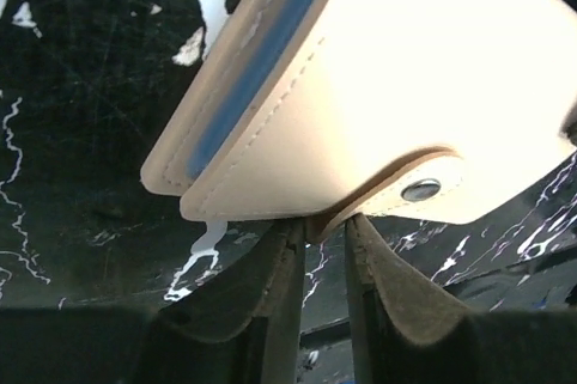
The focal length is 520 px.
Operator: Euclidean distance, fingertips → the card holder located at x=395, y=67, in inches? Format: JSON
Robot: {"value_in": 2.6}
